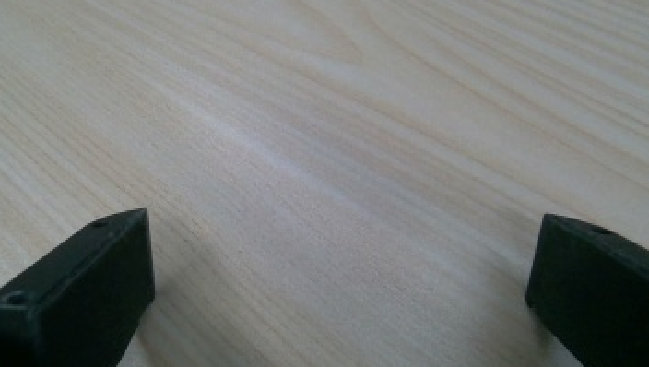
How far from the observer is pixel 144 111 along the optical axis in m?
0.122

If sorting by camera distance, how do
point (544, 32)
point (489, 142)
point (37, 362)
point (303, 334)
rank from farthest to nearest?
1. point (544, 32)
2. point (489, 142)
3. point (303, 334)
4. point (37, 362)

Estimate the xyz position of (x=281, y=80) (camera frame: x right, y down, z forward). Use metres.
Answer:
(-0.014, -0.034, 0.131)

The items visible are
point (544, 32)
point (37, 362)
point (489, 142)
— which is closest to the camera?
point (37, 362)

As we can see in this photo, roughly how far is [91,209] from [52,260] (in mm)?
53

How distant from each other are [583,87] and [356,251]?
0.095 meters

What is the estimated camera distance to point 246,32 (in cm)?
14.1

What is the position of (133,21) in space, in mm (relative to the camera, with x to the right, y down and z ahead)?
(-69, -59, 142)

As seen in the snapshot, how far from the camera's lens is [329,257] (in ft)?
0.337

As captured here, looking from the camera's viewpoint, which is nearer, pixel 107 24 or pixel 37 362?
pixel 37 362

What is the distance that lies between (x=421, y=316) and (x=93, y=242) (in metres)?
0.073

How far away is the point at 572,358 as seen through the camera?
9.4 cm

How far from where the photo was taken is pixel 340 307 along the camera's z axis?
97 mm

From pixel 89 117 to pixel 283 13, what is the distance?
0.075 m

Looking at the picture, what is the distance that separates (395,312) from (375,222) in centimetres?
2.4

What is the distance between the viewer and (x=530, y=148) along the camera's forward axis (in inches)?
4.82

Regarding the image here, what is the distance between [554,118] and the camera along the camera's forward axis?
128mm

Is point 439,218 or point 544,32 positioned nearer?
point 439,218

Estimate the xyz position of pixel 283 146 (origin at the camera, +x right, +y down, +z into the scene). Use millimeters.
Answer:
(-12, -11, 118)

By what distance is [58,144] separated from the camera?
0.115 m

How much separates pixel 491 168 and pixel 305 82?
6.3cm

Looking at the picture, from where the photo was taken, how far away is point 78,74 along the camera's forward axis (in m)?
0.129
